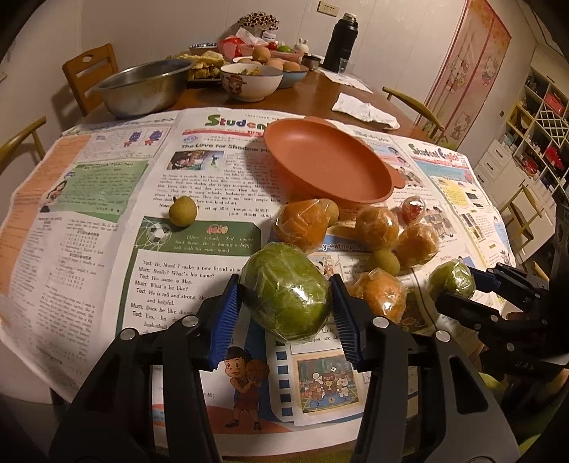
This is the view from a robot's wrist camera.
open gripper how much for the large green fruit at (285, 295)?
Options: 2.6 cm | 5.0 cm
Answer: 5.0 cm
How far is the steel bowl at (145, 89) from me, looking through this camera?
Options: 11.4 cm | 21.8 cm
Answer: 21.8 cm
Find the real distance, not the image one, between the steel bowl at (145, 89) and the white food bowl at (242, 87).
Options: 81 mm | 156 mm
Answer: 156 mm
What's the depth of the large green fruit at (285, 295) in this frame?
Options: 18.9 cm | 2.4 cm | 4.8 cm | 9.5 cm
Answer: 9.5 cm
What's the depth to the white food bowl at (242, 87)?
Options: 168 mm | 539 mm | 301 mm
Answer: 301 mm
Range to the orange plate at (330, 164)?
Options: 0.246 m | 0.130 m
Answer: 0.246 m
